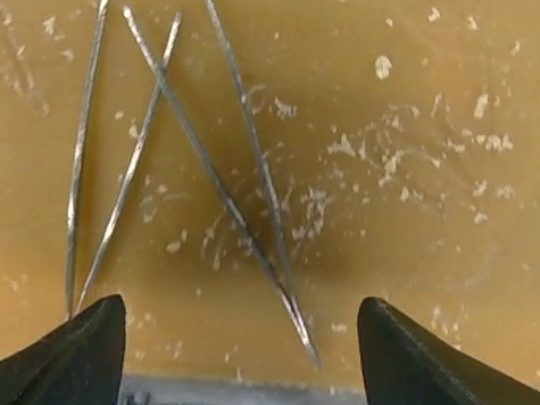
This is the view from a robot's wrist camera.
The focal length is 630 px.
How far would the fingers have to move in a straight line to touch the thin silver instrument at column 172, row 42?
6.3 centimeters.
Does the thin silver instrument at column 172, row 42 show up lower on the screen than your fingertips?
No.
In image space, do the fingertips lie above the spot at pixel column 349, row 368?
Yes.
